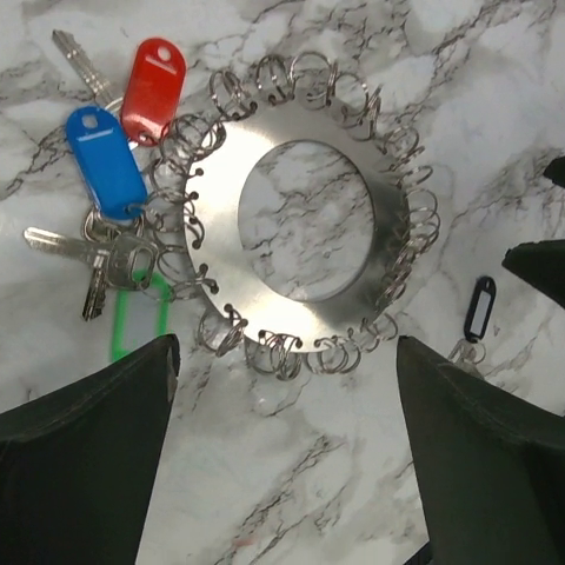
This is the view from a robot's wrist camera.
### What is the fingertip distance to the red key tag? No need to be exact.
roughly 14 centimetres

